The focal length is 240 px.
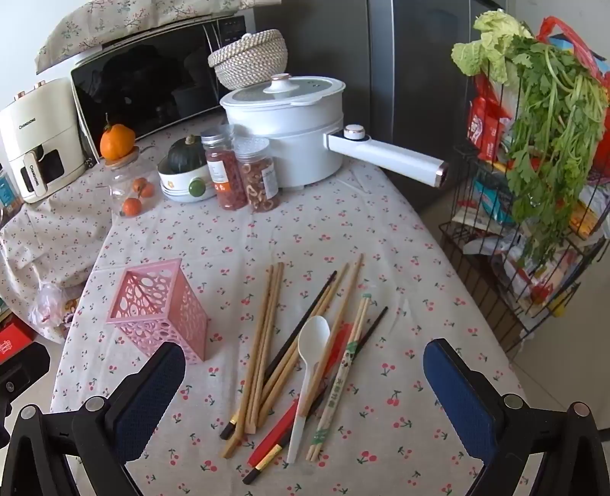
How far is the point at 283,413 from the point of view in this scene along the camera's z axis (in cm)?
24.9

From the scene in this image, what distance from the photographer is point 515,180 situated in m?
0.240

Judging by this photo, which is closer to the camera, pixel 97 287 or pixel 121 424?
pixel 121 424

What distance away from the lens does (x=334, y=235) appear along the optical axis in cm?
43.1

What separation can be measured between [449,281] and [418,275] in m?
0.044

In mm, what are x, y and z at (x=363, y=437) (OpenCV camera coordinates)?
(53, 168, 220)

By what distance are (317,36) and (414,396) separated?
0.837 metres

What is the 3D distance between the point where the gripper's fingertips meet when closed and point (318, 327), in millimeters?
182

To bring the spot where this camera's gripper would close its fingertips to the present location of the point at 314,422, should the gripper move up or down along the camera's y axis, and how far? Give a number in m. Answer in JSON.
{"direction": "down", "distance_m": 0.123}

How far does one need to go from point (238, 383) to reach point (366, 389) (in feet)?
0.443

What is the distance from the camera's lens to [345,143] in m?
0.438

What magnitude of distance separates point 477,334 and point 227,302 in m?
0.317

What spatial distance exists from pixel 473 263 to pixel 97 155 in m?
0.872

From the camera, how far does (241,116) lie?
424mm

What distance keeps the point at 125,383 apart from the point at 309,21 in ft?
2.866

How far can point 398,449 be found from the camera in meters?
0.204

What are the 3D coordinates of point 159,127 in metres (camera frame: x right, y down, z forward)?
(-0.366, -0.323, 0.582)

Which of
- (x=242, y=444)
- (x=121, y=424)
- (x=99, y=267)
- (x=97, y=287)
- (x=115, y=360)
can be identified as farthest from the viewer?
(x=99, y=267)

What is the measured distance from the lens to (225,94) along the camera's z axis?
63.1 centimetres

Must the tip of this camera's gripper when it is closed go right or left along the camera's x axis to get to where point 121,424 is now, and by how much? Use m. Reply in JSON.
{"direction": "left", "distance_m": 0.053}

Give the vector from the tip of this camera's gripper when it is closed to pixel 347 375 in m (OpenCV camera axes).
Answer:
(0.041, 0.086, 0.142)

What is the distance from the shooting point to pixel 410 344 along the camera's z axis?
0.288 meters

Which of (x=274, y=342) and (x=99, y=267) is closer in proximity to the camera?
(x=274, y=342)

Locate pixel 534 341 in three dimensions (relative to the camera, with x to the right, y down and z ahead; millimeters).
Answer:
(623, 230, 555)

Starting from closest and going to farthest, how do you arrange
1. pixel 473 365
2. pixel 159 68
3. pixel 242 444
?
pixel 242 444
pixel 473 365
pixel 159 68

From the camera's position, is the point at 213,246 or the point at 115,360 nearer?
the point at 115,360

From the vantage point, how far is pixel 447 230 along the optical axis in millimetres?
556
